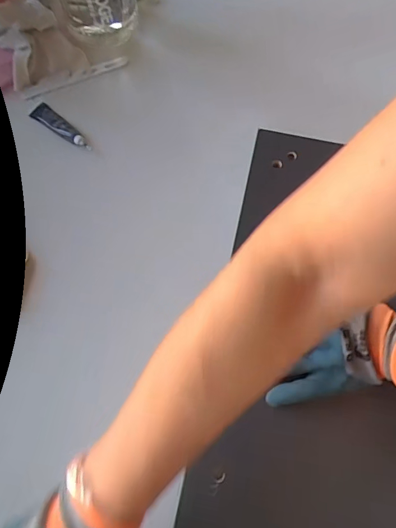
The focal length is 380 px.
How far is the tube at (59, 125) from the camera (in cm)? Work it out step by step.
Endpoints: (32, 110), (89, 147)
Physical span: about 9.3 cm
Apparent span = sqrt((89 - 32)^2 + (147 - 110)^2) = 68 px
Depth = focal length * physical span / apparent span = 380 * 9.3 / 68 = 52.0 cm
